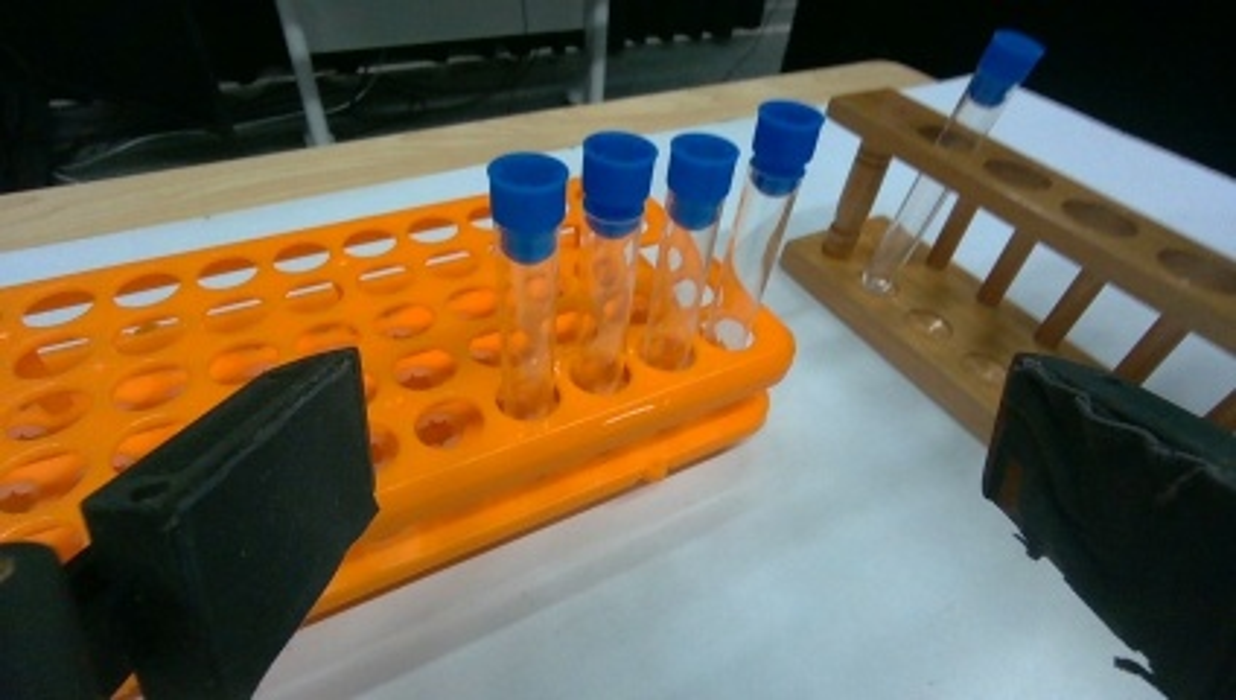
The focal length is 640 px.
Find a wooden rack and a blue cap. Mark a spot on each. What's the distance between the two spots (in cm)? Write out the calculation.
Wooden rack: pixel (945, 328), depth ≈ 26.7 cm
Blue cap: pixel (526, 173), depth ≈ 12.9 cm
Offset in the image plane ≈ 16.0 cm
Depth offset = 26.7 − 12.9 = 13.8 cm
Total distance = √(offset in the image plane² + depth offset²) = √(16.0² + 13.8²) = 21.1 cm
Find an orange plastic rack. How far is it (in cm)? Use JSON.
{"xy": [138, 339], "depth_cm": 18.3}
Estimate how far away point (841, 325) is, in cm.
28.4
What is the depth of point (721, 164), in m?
0.145
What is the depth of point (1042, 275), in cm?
32.6
